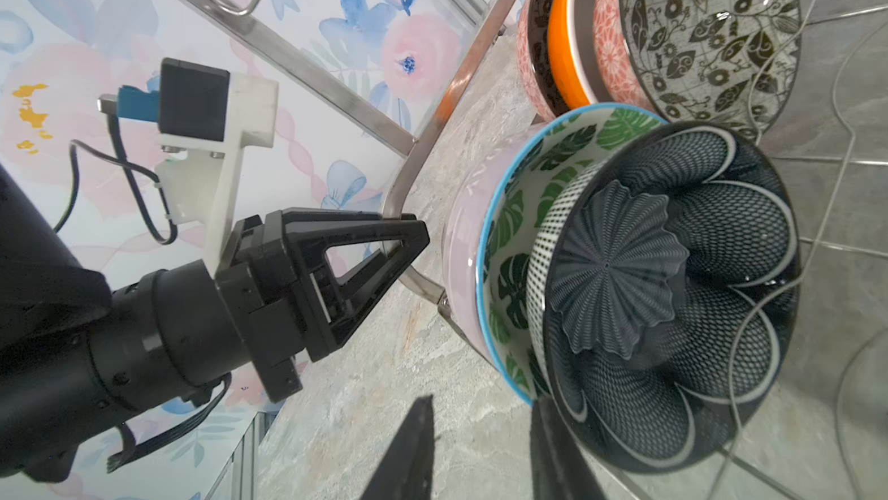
My fingers vs the dark blue bowl at 672,291: how far apart, left to right (cm)?
Answer:
9.2 to the right
how far forward must the claw go to be level with the dark blue bowl at 672,291
(in cm) Leave out the unit.
Answer:
8.0
